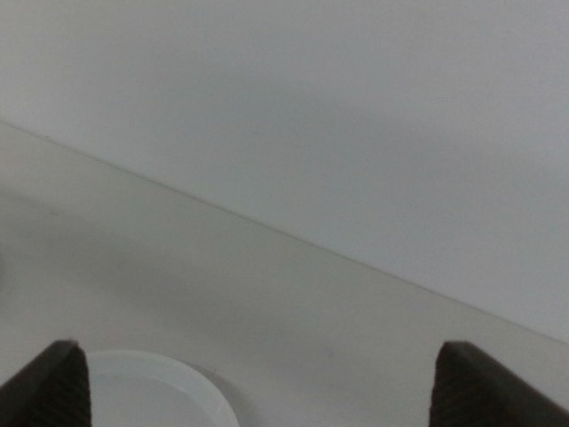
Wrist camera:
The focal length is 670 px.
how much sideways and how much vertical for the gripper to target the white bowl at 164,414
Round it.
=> That's 0.06 m to the left and 0.26 m down.
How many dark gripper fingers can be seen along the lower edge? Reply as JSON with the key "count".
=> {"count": 2}
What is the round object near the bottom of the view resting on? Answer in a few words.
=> a pale, flat surface
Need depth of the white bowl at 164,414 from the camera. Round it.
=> It's 0.52 m away.
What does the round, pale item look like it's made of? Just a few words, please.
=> plastic or ceramic, perhaps
